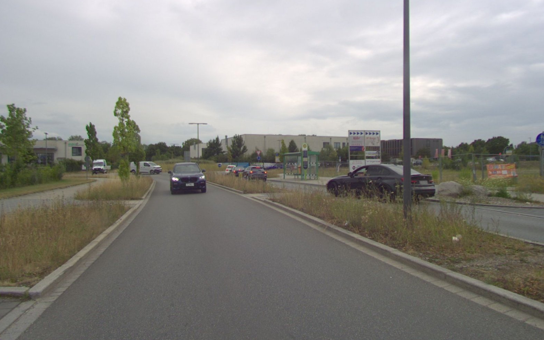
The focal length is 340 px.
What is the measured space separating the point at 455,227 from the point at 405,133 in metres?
1.89

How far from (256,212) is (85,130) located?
46.5 m

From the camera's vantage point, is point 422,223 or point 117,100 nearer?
point 422,223

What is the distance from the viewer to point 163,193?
67.1 ft

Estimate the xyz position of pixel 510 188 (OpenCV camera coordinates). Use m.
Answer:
(9.25, 0.69, 13.82)

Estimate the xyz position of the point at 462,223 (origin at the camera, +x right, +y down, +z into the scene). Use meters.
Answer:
(3.37, 0.92, 6.29)

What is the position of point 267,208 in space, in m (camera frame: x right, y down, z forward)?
(-0.17, 1.22, 11.26)

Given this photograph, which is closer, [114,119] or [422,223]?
[422,223]

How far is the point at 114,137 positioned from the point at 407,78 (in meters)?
20.1

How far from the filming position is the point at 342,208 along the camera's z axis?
7.96m

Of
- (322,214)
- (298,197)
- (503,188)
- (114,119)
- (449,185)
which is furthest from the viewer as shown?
(114,119)

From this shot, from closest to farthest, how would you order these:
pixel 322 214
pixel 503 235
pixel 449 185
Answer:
pixel 503 235
pixel 322 214
pixel 449 185

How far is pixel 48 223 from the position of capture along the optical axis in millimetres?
7471

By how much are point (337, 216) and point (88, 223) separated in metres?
5.66

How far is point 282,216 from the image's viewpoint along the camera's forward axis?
9.59 m

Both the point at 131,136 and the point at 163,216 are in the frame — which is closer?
the point at 163,216

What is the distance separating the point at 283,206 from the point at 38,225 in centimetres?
653

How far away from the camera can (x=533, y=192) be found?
15917 millimetres

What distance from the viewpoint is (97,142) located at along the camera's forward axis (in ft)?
161

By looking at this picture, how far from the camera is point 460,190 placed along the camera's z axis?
1461 cm

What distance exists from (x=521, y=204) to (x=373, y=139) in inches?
380

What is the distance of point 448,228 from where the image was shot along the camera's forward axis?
6147 mm

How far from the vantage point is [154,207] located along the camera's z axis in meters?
13.0
